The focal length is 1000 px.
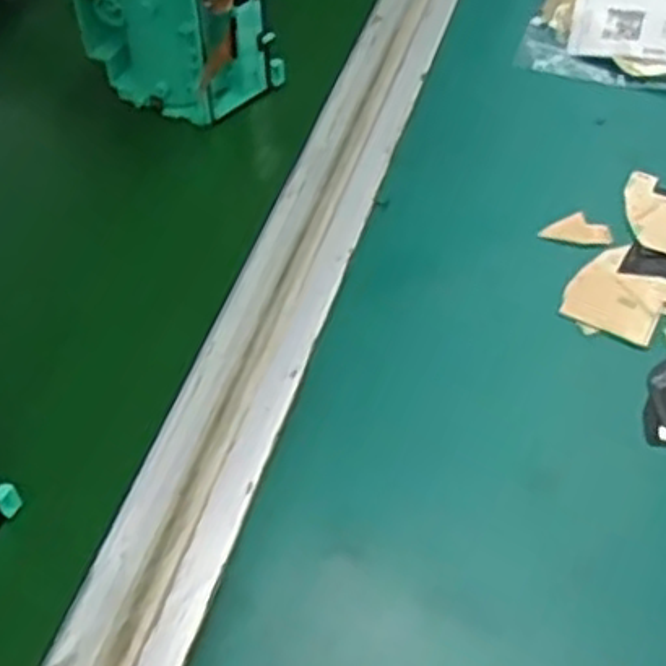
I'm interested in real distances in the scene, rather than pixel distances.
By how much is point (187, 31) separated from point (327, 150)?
0.08 m

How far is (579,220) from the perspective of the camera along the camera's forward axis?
1.255ft

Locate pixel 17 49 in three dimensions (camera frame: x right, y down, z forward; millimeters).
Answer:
(-174, -155, 525)

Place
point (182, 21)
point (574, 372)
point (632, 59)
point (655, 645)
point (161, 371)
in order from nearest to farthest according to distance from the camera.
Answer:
point (655, 645)
point (574, 372)
point (182, 21)
point (632, 59)
point (161, 371)

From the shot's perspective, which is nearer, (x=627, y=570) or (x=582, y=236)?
(x=627, y=570)

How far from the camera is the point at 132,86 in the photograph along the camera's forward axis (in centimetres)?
43.3

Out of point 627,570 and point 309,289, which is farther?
point 309,289

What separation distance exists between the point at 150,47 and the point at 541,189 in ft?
0.57

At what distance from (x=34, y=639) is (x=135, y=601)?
5.2cm

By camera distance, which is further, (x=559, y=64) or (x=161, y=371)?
(x=161, y=371)

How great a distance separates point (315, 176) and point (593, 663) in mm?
206

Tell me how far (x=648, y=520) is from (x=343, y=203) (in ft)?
0.53

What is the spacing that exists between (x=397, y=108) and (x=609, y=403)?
161 mm

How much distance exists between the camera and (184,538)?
0.31 m

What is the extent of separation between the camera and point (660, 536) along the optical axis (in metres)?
0.31

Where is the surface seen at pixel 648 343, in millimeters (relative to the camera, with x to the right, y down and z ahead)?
(107, 3, 348)

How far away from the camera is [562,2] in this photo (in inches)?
17.83

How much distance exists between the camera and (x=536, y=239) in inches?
14.91

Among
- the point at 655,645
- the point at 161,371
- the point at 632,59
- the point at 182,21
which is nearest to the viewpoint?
the point at 655,645

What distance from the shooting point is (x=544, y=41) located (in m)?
0.44

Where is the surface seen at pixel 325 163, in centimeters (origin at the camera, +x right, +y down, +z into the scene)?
(-0.3, -7.1, 40.9)

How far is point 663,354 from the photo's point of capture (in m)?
0.35

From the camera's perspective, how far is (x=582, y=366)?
349 millimetres
